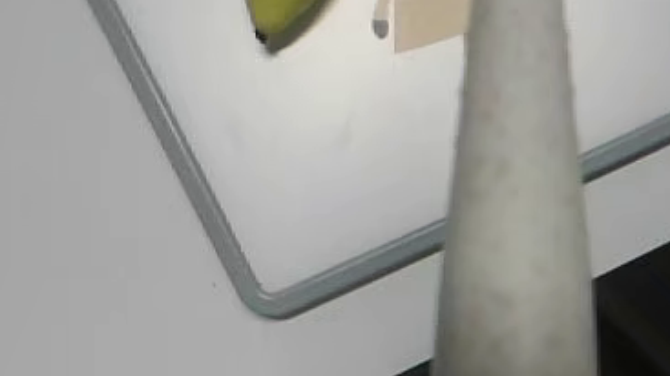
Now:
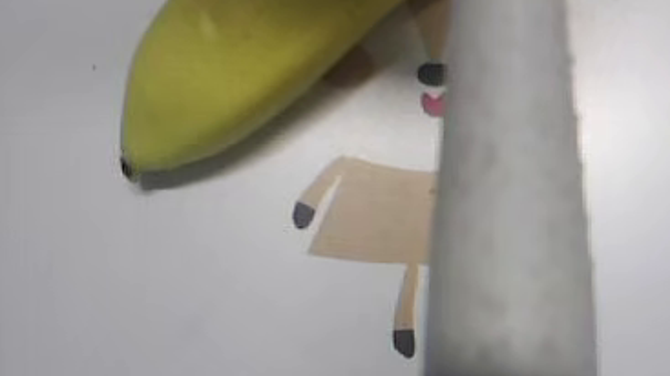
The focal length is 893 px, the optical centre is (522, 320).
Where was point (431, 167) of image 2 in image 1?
out of view
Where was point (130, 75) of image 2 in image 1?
out of view
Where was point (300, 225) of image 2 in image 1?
[381, 36]
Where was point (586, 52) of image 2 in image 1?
out of view
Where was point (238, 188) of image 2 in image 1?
[331, 27]
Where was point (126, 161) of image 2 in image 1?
[259, 30]
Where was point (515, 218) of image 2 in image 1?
moved
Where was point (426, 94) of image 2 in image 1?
out of view
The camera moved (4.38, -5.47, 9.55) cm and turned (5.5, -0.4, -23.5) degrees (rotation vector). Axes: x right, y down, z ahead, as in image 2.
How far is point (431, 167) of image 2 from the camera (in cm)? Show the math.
Match in image 1: out of view, so can't triangulate
Estimated depth ~ 21.4 cm
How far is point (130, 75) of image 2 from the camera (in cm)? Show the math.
Match in image 1: out of view, so can't triangulate
Estimated depth ~ 18.8 cm
